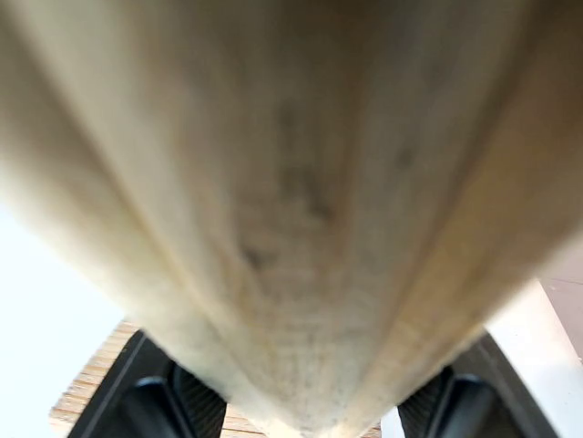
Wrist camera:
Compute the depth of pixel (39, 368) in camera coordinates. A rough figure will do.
Approximately 0.24 m
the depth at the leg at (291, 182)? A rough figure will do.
Approximately 0.04 m
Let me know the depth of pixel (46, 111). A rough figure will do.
Approximately 0.05 m
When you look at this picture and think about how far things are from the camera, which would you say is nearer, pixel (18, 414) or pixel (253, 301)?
Pixel (253, 301)
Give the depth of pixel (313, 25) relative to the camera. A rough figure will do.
Approximately 0.03 m
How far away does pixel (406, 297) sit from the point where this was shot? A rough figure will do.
Approximately 0.05 m
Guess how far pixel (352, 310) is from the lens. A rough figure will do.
Approximately 0.05 m
